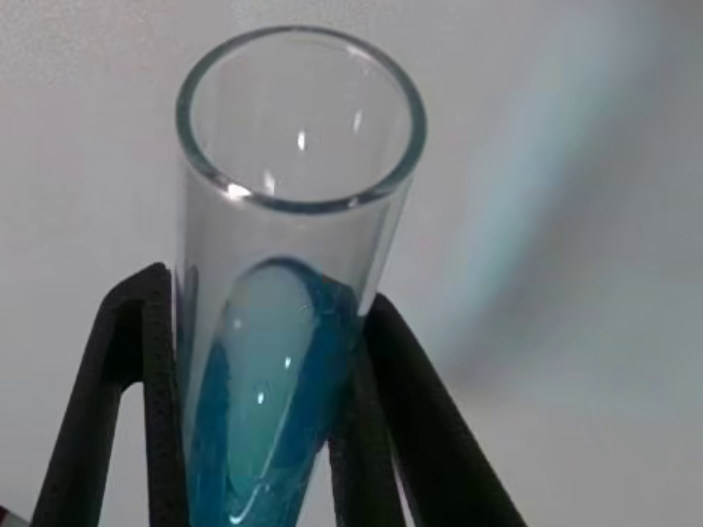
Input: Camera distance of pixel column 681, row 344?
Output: Its depth is about 211 millimetres.
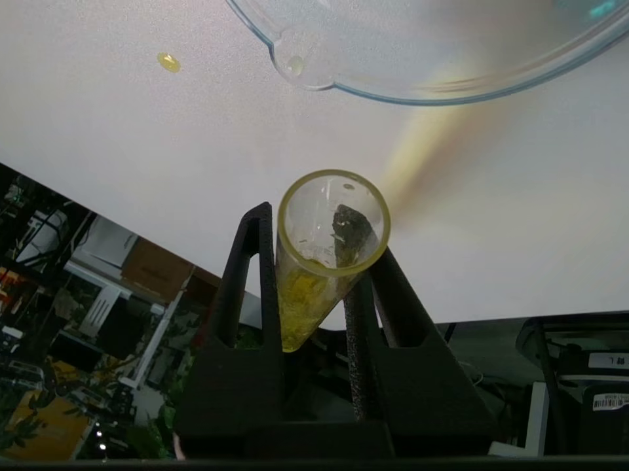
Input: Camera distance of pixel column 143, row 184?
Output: Its depth is about 313 millimetres.
